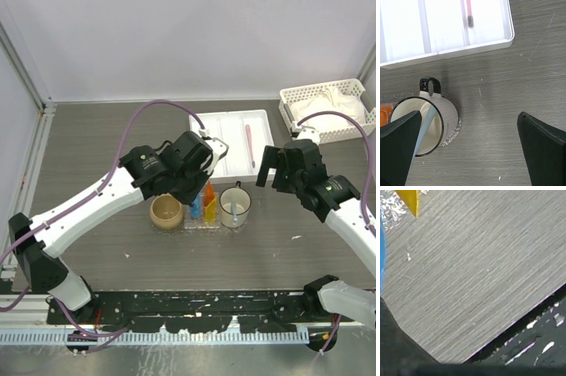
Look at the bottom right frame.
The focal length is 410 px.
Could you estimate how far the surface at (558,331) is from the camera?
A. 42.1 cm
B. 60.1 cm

A.

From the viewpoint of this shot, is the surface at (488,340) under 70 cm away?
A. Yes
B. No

A.

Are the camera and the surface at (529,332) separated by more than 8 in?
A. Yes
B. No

A.

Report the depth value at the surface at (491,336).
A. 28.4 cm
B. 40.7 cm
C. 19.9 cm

B.

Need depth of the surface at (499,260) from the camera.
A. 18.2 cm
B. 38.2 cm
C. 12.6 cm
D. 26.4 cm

B.

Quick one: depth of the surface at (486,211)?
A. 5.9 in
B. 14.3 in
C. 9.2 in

B.

